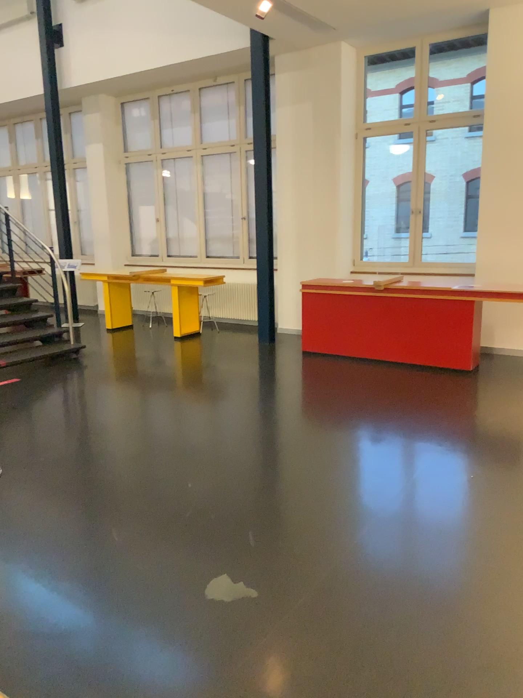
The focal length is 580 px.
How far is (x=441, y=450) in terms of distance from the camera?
3.99 metres

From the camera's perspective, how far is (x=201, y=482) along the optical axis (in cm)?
359

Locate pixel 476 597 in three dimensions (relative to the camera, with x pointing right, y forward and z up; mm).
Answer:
(911, 2436, -1076)

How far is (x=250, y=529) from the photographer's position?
303cm

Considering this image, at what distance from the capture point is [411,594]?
246 cm

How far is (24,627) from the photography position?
231 cm

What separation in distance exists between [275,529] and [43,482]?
1553mm

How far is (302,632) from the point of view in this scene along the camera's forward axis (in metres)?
2.25

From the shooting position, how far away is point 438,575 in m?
2.59

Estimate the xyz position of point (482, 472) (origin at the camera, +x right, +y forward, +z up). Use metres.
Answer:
(1.39, 3.62, -0.82)

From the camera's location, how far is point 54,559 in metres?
2.78

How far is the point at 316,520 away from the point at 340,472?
2.12 ft

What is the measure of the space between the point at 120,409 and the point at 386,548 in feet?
9.44

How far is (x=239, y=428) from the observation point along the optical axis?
14.8ft

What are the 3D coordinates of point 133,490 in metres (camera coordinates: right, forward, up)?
(-0.77, 3.49, -0.90)

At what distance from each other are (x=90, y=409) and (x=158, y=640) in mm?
3021

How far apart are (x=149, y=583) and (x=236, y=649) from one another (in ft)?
1.90
